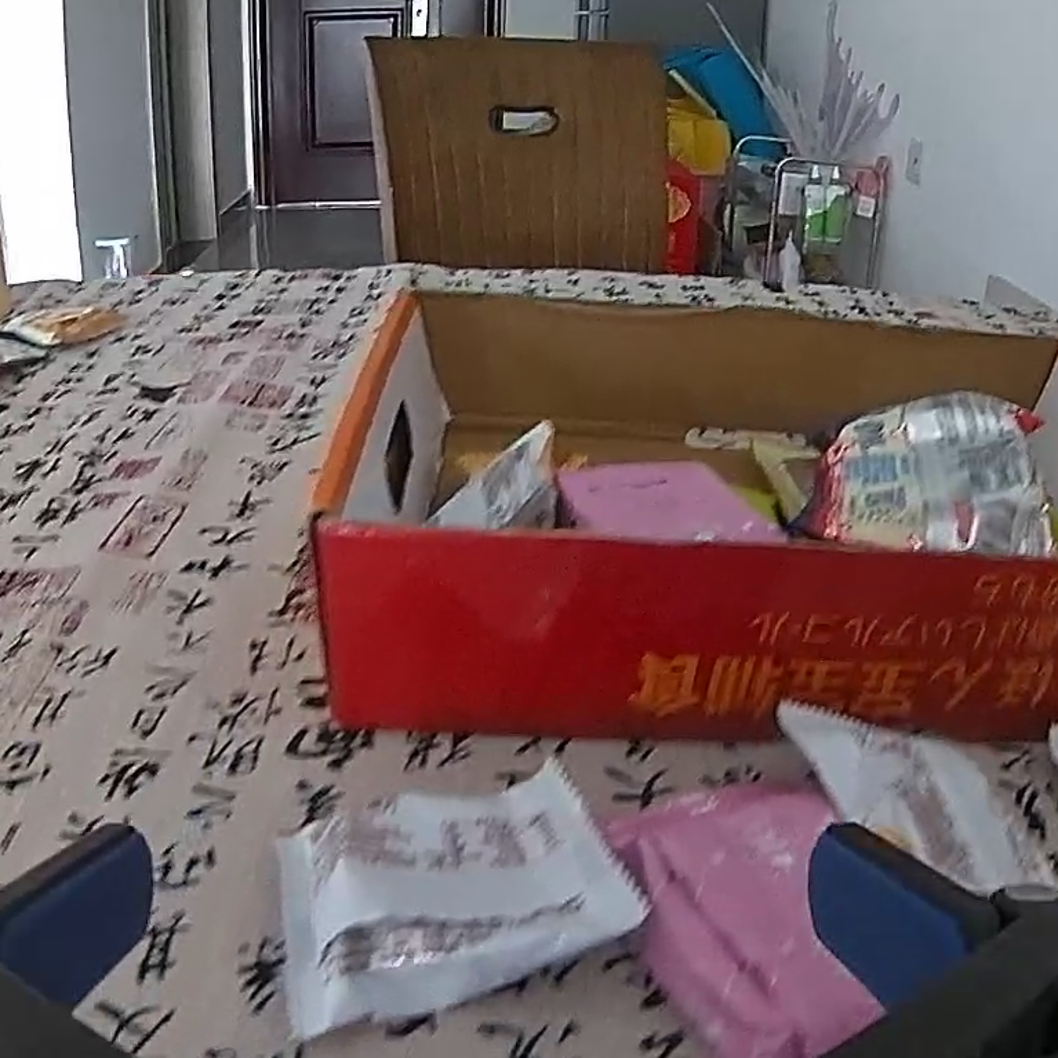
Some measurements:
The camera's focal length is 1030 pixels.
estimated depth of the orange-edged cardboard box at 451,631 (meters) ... 0.276
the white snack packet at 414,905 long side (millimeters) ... 75
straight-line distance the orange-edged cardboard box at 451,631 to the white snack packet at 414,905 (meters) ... 0.081
